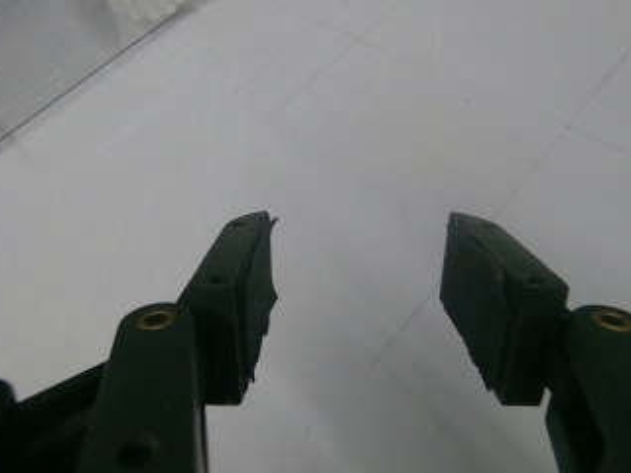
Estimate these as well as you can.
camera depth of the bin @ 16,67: 28 centimetres.
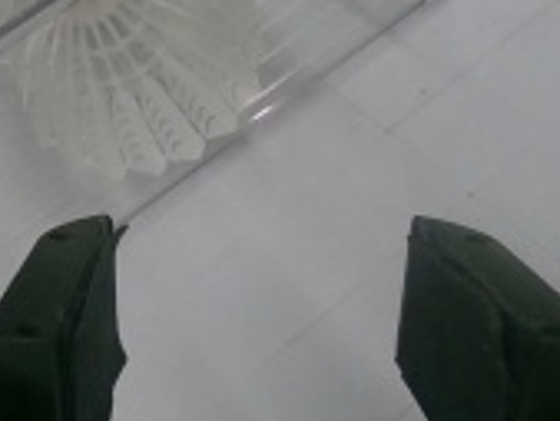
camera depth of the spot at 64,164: 21 centimetres.
